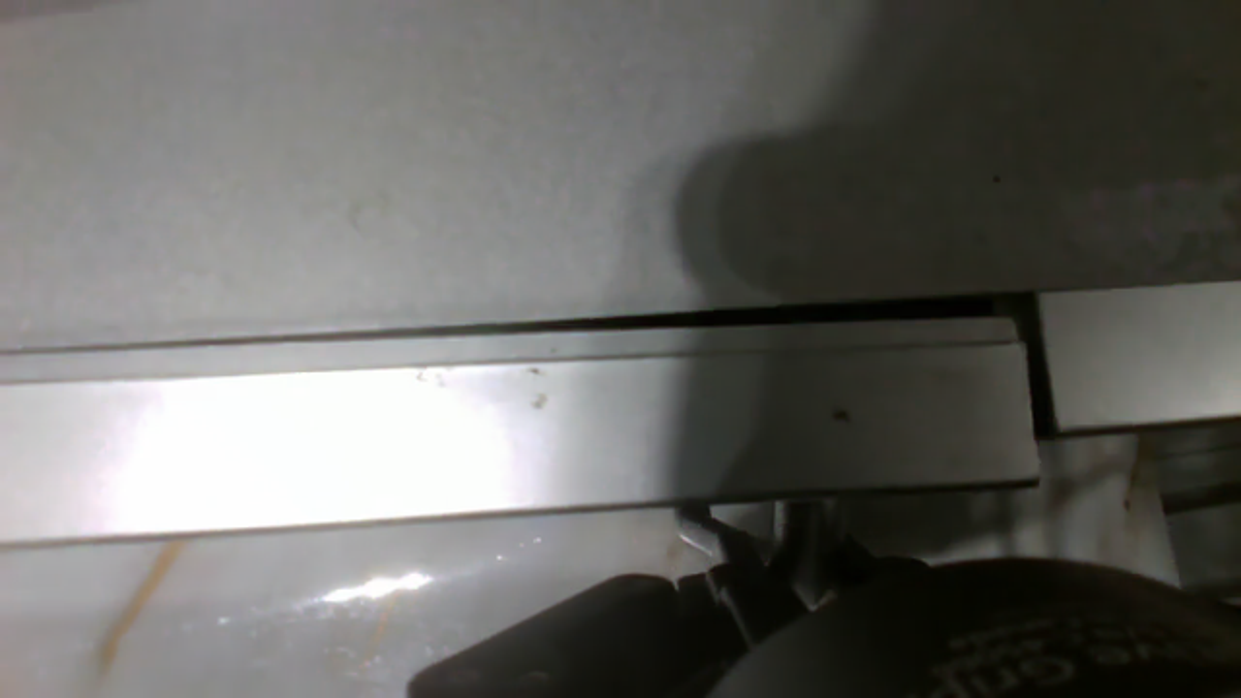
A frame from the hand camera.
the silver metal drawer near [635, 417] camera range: 12.9 cm
